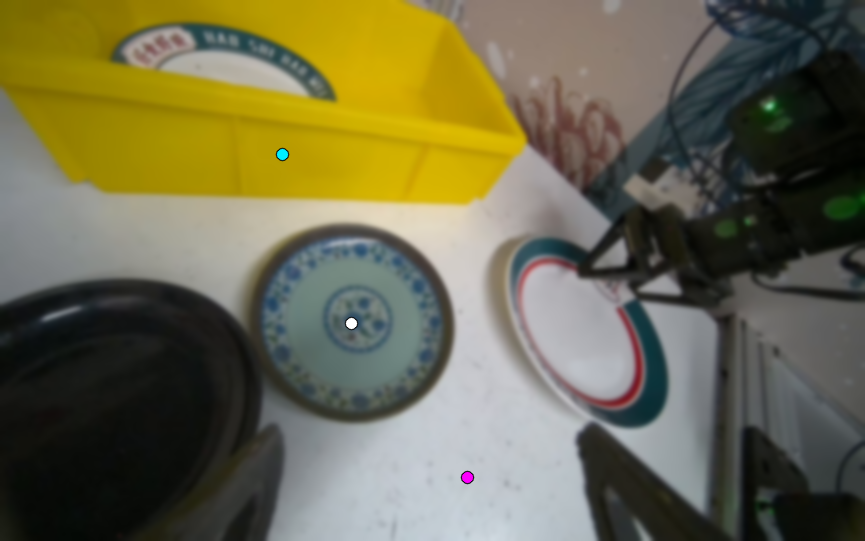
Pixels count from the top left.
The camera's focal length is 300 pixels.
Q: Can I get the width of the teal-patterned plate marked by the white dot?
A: 5.9 inches
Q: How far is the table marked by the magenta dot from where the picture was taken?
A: Depth: 8.4 inches.
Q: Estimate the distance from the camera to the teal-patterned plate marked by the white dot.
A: It's about 9.3 inches away.
